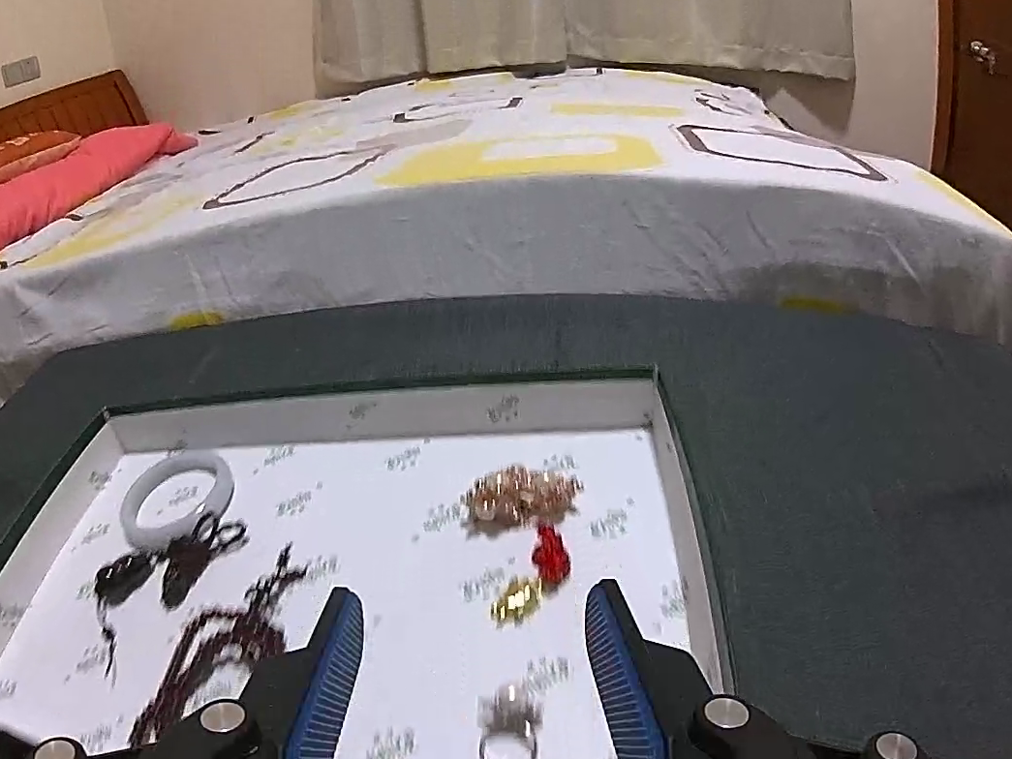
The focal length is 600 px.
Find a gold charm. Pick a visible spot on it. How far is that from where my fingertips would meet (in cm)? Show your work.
Where the fingertips would meet: at (480, 618), depth ~ 12.9 cm
Gold charm: at (517, 602), depth ~ 22.4 cm
Forward = object depth - fingertip depth = 22.4 - 12.9 = 9.5 cm
Right of the fingertips ~ 1.5 cm
Down from the fingertips ~ 2.0 cm
Straight-line distance = sqrt(forward**2 + right**2 + down**2) = sqrt(9.5**2 + 1.5**2 + 2.0**2) = 9.8 cm
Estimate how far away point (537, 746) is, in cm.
17.7
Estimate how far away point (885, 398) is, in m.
0.30
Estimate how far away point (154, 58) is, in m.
1.60
